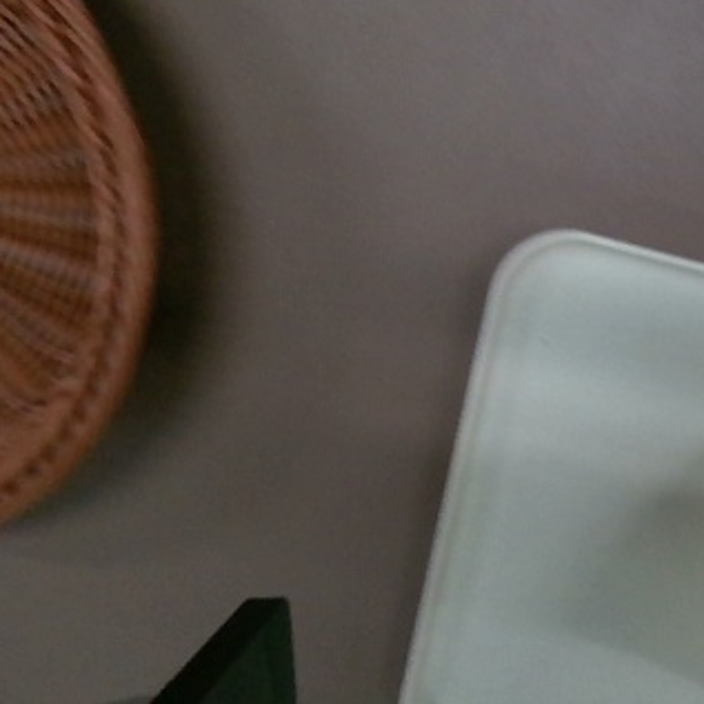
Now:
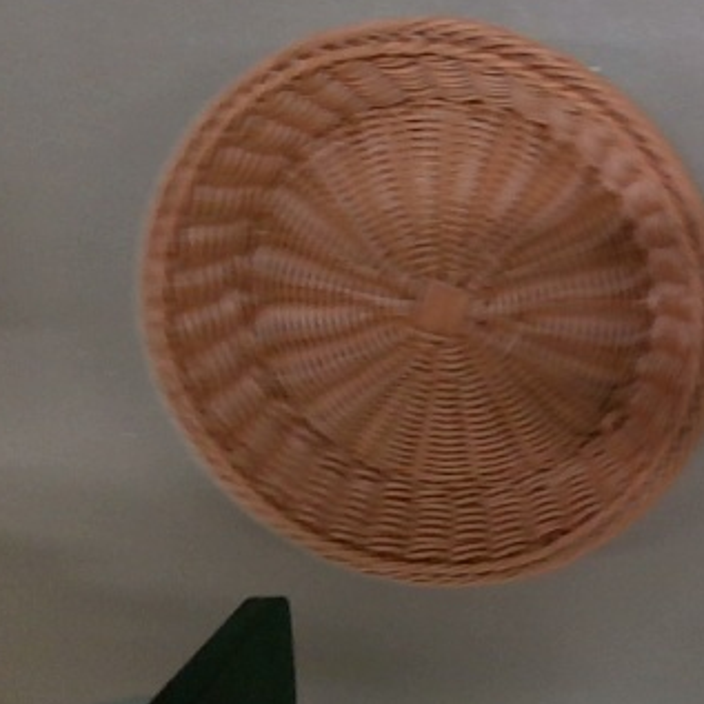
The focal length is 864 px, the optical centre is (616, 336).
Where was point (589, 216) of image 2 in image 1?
[56, 122]
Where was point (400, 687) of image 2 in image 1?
out of view
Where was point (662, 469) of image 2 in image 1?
[44, 462]
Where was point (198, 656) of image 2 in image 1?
on the gripper
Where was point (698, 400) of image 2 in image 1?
[95, 384]
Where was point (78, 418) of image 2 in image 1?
out of view
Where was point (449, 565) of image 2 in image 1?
out of view
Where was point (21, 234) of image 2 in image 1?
out of view
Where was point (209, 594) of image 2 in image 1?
out of view
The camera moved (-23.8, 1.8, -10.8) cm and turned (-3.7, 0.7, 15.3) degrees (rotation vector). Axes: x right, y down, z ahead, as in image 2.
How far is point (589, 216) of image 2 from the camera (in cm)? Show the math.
In image 1: (56, 122)
Lens distortion: small
Corrected for the turn = (56, 122) rotated by (3.7, -0.7, -15.3) degrees = (-11, 222)
Shift in x = -11 − 589 = -600 px
Pixels from centre = -11 − 616 = -627 px
Depth = (focal length × move right − pixels from centre × move ahead) / shift = (864 × (-23.8) − (-627) × (-10.8)) / (-600) = (-20563.2 − 6771.6) / (-600) = -27334.8 / (-600) = 45.6 cm
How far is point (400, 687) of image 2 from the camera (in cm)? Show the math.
In image 1: out of view, so can't triangulate
Estimated depth ≈ 55.3 cm
